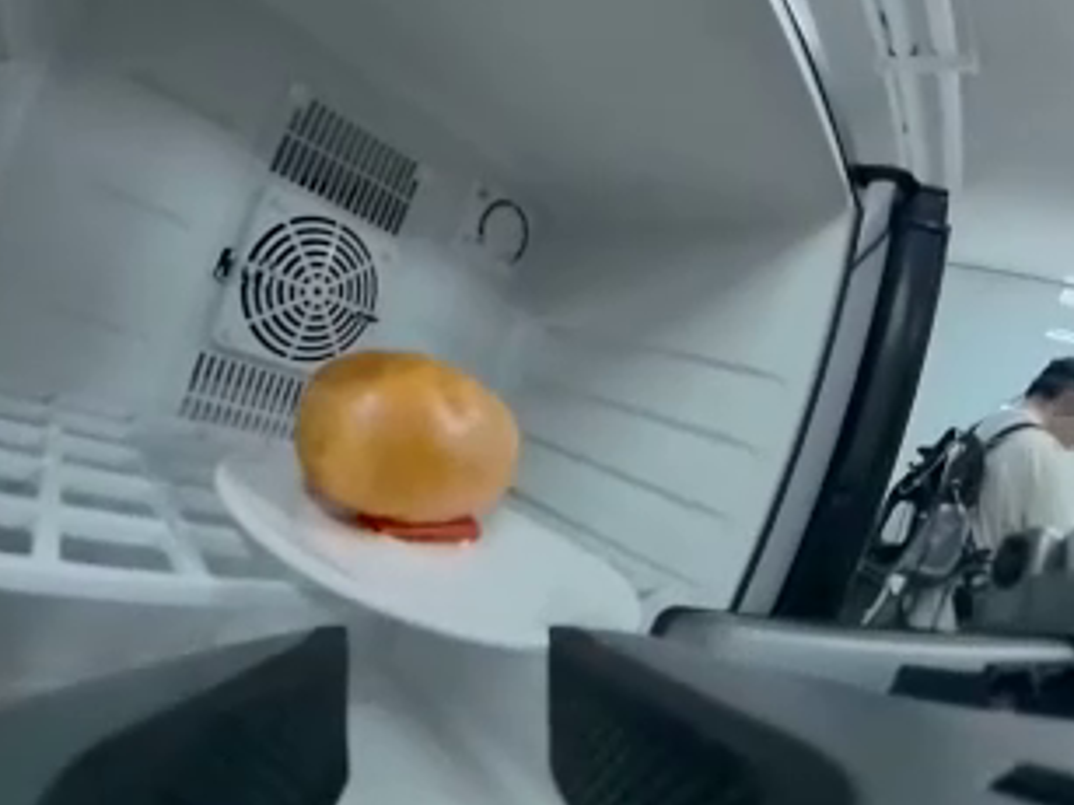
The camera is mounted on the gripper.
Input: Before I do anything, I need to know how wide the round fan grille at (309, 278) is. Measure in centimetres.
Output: Something like 7.7 cm.
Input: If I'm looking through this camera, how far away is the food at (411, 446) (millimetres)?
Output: 153 mm, roughly.
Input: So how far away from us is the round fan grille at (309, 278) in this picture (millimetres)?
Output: Looks like 277 mm.
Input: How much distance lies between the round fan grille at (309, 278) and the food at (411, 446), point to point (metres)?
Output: About 0.159 m, straight-line.
